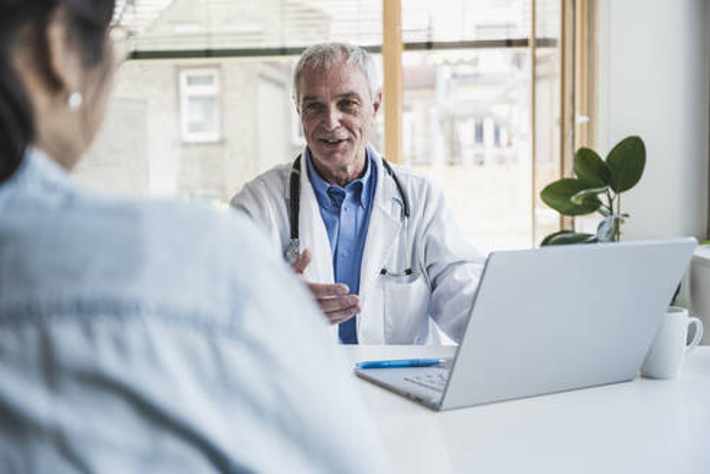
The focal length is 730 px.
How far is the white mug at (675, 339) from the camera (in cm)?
123.6
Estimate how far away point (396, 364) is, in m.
1.310
